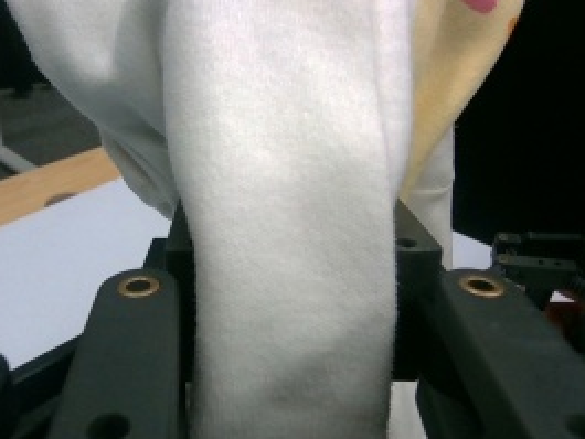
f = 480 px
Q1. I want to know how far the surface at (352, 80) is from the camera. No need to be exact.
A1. 8 centimetres.

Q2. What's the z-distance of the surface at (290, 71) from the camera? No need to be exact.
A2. Roughly 7 centimetres.

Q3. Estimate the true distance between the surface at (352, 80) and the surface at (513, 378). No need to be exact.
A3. It comes to 5 centimetres.

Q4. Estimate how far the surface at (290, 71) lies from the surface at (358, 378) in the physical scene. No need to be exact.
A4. ~5 centimetres

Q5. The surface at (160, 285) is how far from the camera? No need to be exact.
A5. 8 centimetres or so.

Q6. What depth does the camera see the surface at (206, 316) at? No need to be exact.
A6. 7 centimetres, roughly.

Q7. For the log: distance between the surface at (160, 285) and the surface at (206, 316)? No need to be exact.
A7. Estimated: 1 centimetre.

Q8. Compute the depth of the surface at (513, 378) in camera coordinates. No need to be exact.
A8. It's 6 centimetres away.

